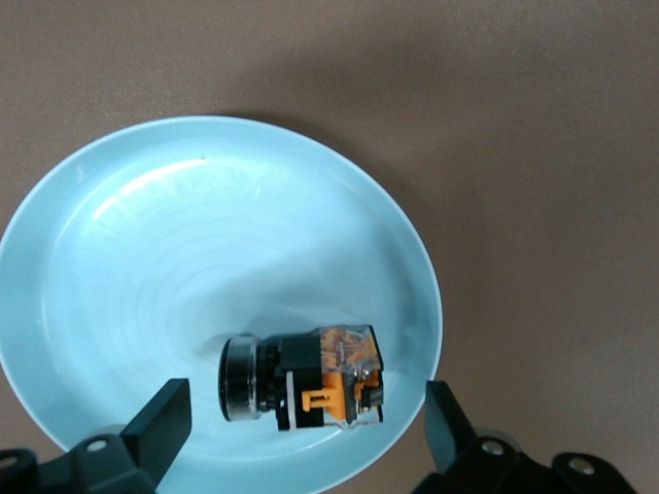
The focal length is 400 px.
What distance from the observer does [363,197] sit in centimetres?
15.8

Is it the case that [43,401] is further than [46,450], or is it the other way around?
[46,450]

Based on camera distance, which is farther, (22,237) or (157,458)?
(22,237)

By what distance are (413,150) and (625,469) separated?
0.716ft

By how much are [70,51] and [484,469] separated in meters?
0.190

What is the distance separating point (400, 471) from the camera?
216mm

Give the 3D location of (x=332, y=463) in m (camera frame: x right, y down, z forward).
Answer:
(0.000, 0.105, 0.197)

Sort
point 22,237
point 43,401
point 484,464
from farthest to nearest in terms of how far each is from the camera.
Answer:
point 43,401 > point 22,237 > point 484,464

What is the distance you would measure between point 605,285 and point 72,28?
0.808ft

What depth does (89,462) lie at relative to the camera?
9.7 cm

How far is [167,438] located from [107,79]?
13.2cm

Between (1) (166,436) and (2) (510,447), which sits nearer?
(2) (510,447)

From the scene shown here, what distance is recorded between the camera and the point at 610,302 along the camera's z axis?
189 mm

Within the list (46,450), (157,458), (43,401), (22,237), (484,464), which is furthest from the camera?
(46,450)

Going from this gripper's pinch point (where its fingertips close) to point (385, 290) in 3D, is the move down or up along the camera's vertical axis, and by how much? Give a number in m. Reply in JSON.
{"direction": "up", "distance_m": 0.045}

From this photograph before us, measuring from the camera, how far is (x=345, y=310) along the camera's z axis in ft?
0.587

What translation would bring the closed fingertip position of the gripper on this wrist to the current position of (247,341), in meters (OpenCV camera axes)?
(-0.026, -0.024, 0.005)

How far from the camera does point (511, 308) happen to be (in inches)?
7.38

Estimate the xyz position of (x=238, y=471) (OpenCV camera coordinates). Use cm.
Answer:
(-4.8, 11.2, 20.2)

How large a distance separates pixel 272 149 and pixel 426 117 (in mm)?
63

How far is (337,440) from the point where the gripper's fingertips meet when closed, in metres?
0.049

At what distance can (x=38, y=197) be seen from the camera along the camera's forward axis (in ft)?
0.480

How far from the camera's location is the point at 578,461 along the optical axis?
3.78 inches

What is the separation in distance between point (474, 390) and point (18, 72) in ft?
0.785

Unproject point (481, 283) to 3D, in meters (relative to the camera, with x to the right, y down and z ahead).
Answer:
(0.068, 0.015, 0.183)

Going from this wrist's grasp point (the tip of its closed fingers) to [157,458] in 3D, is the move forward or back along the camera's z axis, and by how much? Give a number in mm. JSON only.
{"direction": "back", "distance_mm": 42}

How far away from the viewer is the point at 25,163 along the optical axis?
157 millimetres
